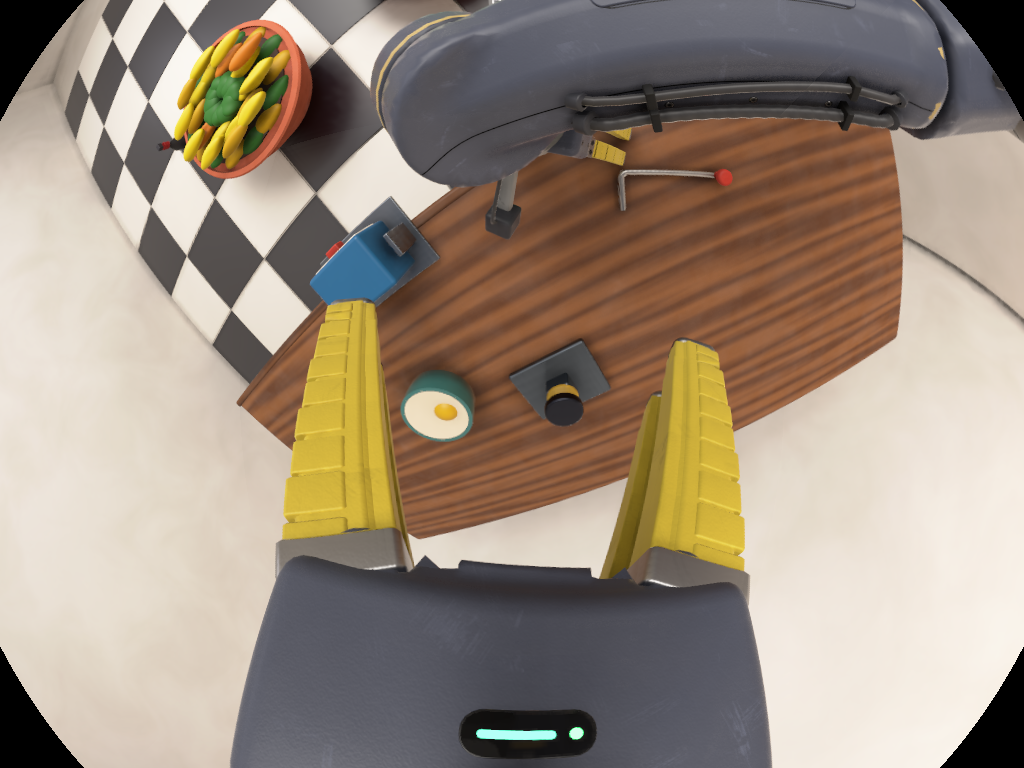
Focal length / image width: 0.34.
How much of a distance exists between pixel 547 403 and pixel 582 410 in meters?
0.05

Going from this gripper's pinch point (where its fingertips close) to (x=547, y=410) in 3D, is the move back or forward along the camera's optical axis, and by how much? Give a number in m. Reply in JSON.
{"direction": "forward", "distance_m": 0.300}

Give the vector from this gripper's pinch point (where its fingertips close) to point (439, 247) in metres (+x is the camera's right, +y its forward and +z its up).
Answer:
(-0.092, 0.244, 0.153)

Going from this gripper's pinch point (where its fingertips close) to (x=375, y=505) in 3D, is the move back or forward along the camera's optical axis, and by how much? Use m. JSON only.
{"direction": "back", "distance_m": 0.084}

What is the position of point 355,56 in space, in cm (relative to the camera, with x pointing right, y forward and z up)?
(-50.9, 68.3, 106.6)

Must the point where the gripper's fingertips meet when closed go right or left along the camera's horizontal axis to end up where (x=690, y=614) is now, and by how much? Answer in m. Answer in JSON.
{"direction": "right", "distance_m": 0.026}

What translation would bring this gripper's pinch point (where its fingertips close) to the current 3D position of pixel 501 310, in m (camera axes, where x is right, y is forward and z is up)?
(-0.018, 0.295, 0.084)

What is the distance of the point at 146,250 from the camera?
3.366ft

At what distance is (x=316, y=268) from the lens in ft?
3.86

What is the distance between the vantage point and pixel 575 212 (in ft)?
1.17

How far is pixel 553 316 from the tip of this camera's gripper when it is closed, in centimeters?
31.1

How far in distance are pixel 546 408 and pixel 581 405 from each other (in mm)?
46

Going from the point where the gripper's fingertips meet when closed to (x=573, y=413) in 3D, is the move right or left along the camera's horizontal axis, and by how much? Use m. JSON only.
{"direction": "right", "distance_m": 0.076}

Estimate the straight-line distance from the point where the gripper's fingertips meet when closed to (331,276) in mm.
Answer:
291

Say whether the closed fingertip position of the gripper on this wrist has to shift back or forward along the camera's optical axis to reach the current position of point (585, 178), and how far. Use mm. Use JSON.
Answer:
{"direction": "forward", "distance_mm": 185}

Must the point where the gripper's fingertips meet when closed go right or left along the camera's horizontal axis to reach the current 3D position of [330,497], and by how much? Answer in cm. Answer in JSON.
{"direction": "left", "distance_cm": 4.1}

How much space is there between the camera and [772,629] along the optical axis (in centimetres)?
44.3

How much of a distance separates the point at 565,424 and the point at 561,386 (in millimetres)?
52

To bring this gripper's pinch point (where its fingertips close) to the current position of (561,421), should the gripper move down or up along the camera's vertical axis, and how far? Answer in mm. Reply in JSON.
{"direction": "down", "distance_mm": 61}

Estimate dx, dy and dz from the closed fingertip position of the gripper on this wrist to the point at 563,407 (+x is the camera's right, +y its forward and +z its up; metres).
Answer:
(0.062, 0.296, -0.042)
